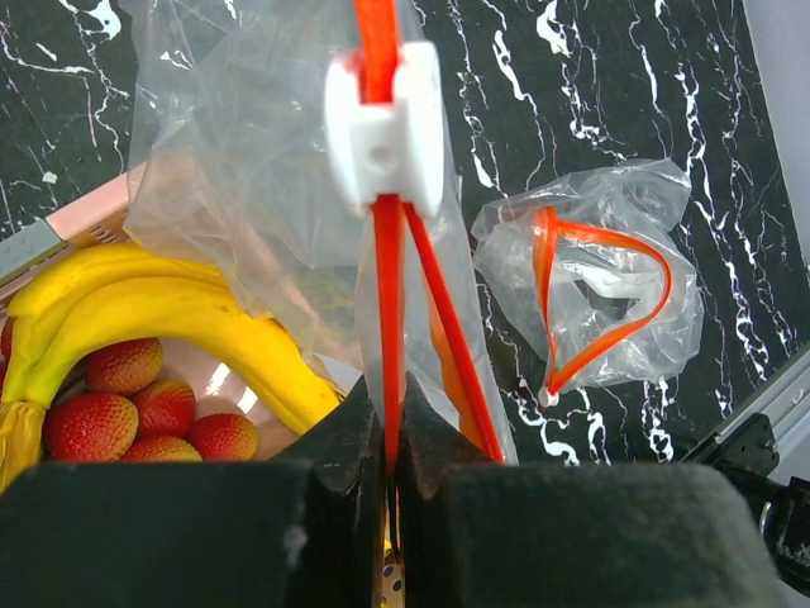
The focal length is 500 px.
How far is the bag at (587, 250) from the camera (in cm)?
39.2
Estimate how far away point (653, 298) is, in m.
0.36
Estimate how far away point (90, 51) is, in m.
0.26
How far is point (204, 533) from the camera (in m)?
0.03
